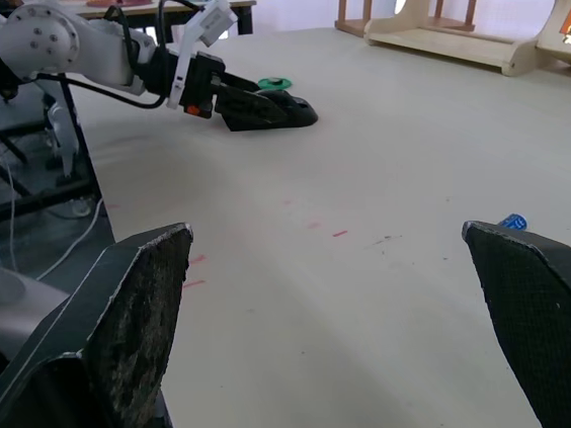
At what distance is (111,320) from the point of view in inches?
2.43

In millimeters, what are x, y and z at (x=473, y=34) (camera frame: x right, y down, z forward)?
(369, -352, 760)

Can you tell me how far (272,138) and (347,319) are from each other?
0.24m

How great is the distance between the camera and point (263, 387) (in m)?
0.18

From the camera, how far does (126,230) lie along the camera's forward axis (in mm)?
278

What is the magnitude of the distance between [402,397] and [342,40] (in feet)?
2.63

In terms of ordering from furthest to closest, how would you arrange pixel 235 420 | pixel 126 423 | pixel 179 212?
pixel 179 212, pixel 235 420, pixel 126 423

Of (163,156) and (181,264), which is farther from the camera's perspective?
(163,156)

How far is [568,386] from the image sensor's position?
0.217 ft

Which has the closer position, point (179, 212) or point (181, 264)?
point (181, 264)

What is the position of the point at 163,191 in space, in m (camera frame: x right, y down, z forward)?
(-0.099, -0.018, 0.320)

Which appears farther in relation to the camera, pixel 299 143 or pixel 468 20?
pixel 468 20

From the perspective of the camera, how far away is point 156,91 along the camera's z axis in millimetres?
401

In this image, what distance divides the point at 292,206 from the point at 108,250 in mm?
228

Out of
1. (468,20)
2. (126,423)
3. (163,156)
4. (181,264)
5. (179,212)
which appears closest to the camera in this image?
(126,423)

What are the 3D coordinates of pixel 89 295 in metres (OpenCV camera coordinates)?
(-0.031, 0.013, 0.063)

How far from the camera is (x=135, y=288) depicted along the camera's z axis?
0.07 meters

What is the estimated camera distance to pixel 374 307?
0.703ft

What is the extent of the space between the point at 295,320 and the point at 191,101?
0.28m

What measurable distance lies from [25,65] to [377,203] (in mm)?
333

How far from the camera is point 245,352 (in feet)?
0.63

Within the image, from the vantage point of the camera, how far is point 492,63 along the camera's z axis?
60.2 centimetres

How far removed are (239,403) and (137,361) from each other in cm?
11.6
